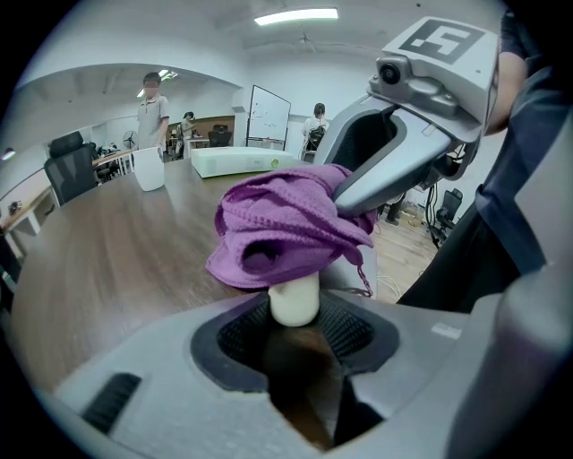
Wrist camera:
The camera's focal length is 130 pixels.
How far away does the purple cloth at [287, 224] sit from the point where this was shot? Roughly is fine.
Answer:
9cm.
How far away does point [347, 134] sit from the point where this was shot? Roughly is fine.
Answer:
11cm.
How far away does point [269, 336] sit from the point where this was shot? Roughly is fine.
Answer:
8cm.
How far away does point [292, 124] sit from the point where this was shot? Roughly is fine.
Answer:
274cm.
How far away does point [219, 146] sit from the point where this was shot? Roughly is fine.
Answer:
252cm.
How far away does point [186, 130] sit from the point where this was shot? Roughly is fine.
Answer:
262cm.
